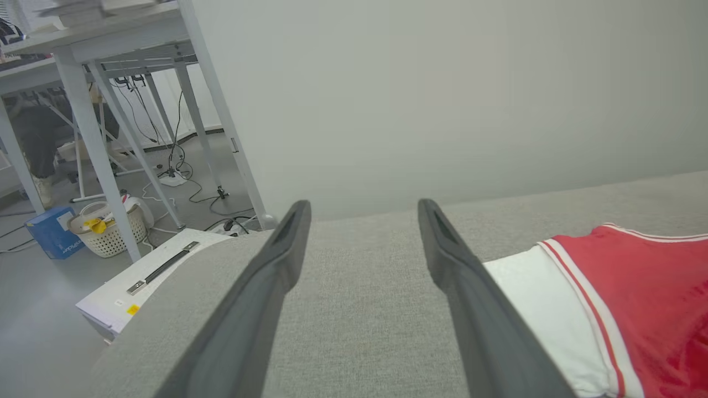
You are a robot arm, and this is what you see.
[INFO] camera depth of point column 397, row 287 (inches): 10
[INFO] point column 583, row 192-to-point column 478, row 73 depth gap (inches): 4
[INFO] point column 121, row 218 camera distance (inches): 32
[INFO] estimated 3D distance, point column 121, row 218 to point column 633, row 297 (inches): 44
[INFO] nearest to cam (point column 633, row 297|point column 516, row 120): point column 633, row 297
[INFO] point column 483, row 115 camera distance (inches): 20
